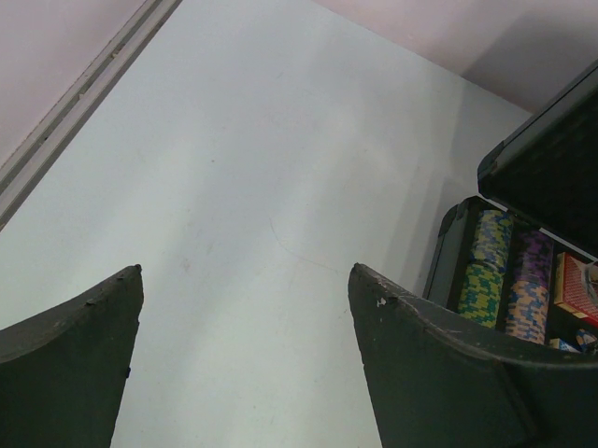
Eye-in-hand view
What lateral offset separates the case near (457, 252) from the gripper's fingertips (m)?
0.223 m to the right
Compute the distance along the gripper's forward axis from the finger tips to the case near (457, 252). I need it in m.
0.169 m
